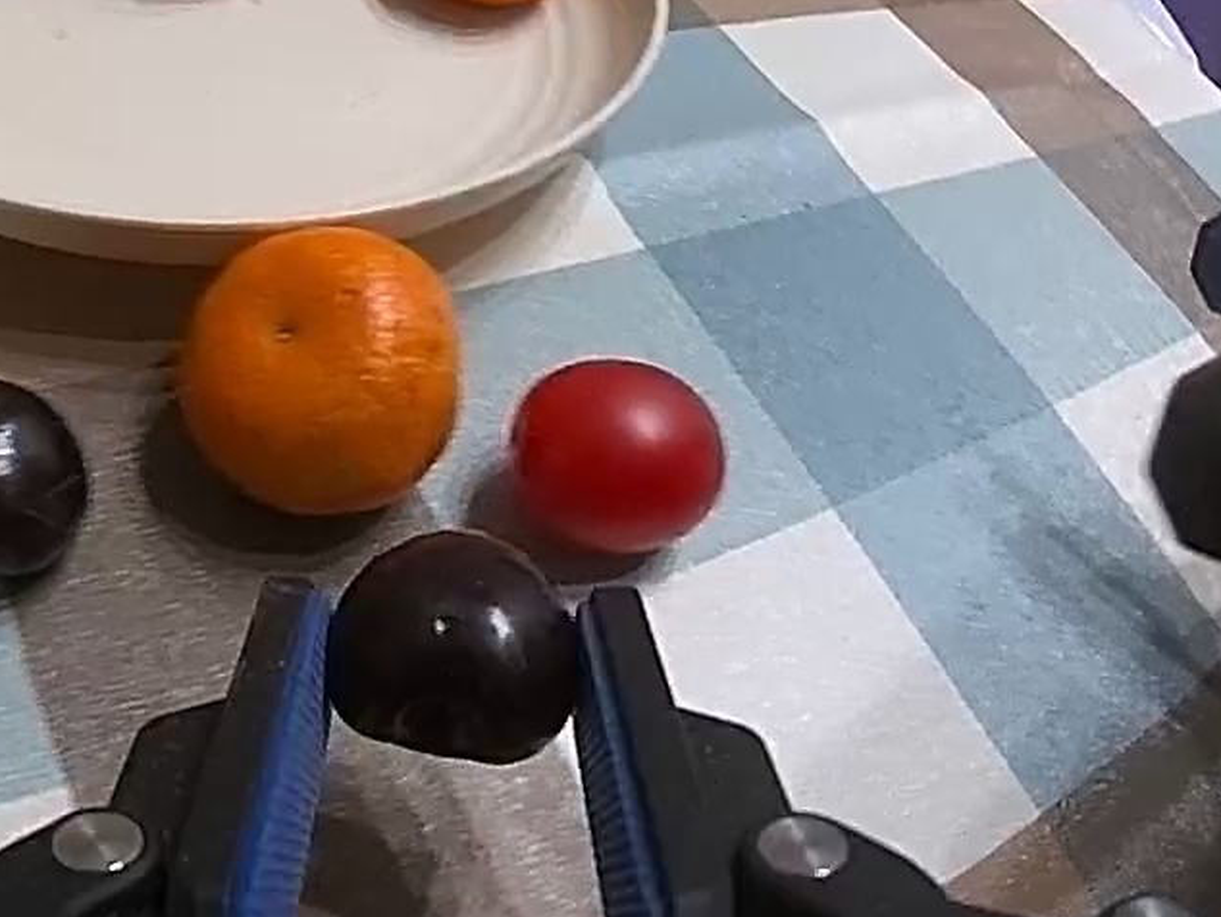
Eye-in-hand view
Tell me the distance between the camera and the cream plate.
Approximately 22.5 centimetres
Before I do anything, I need to know how wide the red tomato at <617, 455> is.
Approximately 3.1 centimetres
How far from the red tomato at <617, 455> is the cream plate at <60, 91>?
Approximately 13.4 centimetres
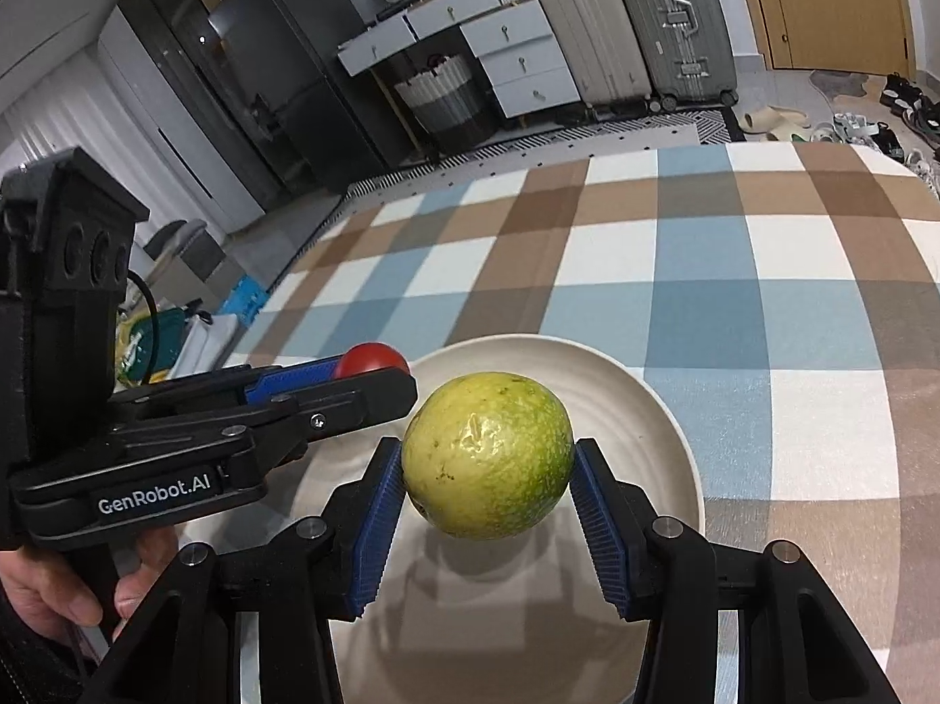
Tell me the distance between the camera and the white plate.
Approximately 13.8 centimetres
Before I do anything, I need to know how wide the large green-yellow fruit is.
Approximately 4.5 centimetres
How far from the white plate at <485, 646> is the large green-yellow fruit at <488, 448>?
Approximately 10.6 centimetres
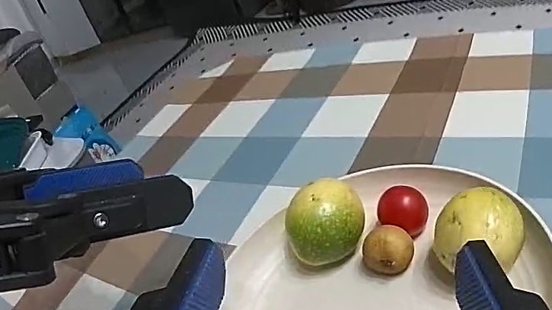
Tell me the distance between the camera and the red tomato at <403, 206>.
Approximately 26.9 centimetres
Before I do anything, I need to know how wide the small brown fruit is.
Approximately 2.8 centimetres
How far from the small brown fruit at <387, 244> is the red tomato at <403, 206>?
Approximately 2.8 centimetres
